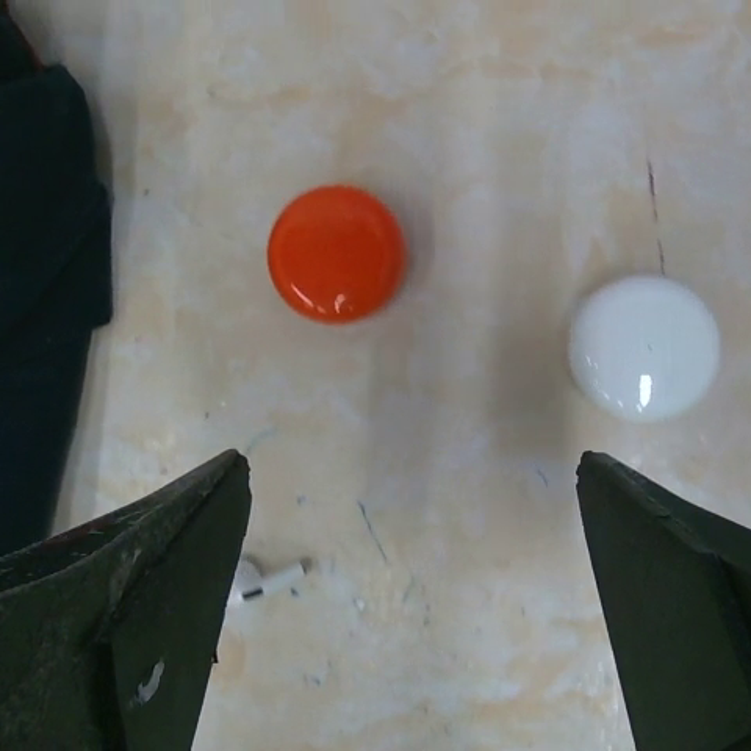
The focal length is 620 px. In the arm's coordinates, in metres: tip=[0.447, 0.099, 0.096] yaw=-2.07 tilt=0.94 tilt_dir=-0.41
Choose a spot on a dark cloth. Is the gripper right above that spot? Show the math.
Dark cloth: at (22, 215)
Going straight down, the gripper lands at: (447, 447)
Gap right in the picture ≈ -0.136 m
Gap up in the picture ≈ 0.075 m
Picture right, in the arm's axes = (cos(yaw), sin(yaw)) = (cos(-2.07), sin(-2.07)) = (-0.479, -0.878)
Picture up, in the arm's axes = (-sin(yaw), cos(yaw)) = (0.878, -0.479)
Move = gap right × picture right + gap up × picture up = -0.136 × (-0.479, -0.878) + 0.075 × (0.878, -0.479) = (0.131, 0.083) m
Target = tip + move = (0.447, 0.099) + (0.131, 0.083) = (0.578, 0.182) m
Distance to move = √(0.131² + 0.083²) = 0.155 m
Lined up (within 0.02 m)? 0.155 ≥ 0.02, so no
